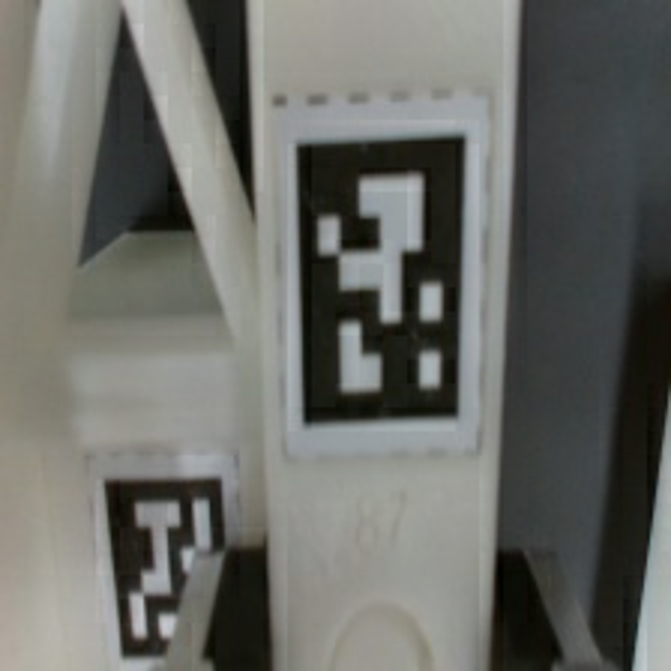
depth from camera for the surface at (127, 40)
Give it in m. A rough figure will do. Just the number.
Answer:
0.16
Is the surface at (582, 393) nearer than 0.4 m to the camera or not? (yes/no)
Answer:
Yes.
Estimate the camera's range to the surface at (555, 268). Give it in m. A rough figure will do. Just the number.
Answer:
0.18
